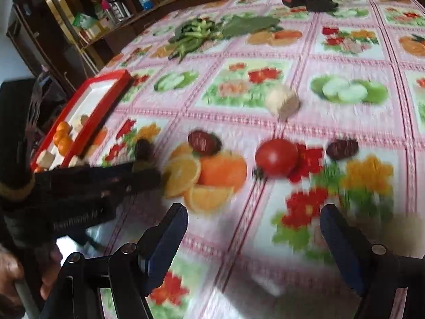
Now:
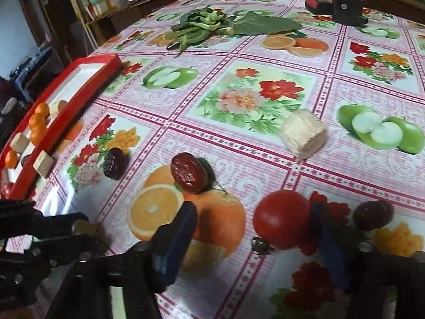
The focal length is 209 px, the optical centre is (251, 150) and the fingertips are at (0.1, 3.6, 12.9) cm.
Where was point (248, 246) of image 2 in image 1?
[251, 183]
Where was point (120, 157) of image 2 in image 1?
[146, 145]
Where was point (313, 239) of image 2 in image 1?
[298, 173]
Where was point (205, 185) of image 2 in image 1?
[215, 149]
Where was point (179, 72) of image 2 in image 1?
[183, 76]
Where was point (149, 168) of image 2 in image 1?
[171, 147]
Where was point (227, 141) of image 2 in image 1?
[228, 118]
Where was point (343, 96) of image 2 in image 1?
[315, 71]
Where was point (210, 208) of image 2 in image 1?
[219, 164]
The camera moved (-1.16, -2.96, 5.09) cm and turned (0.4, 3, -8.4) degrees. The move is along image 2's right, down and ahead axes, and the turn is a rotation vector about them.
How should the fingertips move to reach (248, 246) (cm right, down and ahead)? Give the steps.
In image 1: (251, 183)
Lens distortion: too large to triangulate
Depth: about 11.5 cm
Right of the camera: about -0.2 cm
Down from the camera: about 5.7 cm
Offset = (right, down, depth) - fingertips = (-0.2, 5.7, 11.5) - (0.1, 3.6, 12.9) = (-0.3, 2.1, -1.4) cm
Would closing now pinch that exact spot? maybe
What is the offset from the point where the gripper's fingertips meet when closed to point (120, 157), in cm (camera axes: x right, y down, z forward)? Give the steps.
In image 1: (146, 145)
Lens distortion: too large to triangulate
Depth: about 15.3 cm
Right of the camera: about -11.1 cm
Down from the camera: about 0.6 cm
Offset = (right, down, depth) - fingertips = (-11.1, 0.6, 15.3) - (0.1, 3.6, 12.9) = (-11.2, -3.0, 2.4) cm
Would closing now pinch that exact spot? no
